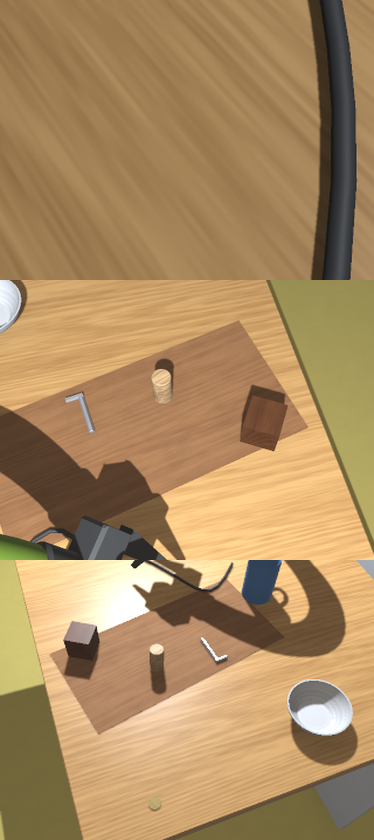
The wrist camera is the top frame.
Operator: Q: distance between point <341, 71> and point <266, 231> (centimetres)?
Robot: 4.9 centimetres
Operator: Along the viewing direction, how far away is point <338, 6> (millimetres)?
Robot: 179 millimetres
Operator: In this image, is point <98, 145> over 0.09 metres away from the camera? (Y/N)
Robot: Y
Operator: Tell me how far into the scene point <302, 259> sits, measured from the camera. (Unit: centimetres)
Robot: 15.5 centimetres
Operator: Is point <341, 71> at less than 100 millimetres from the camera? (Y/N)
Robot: N
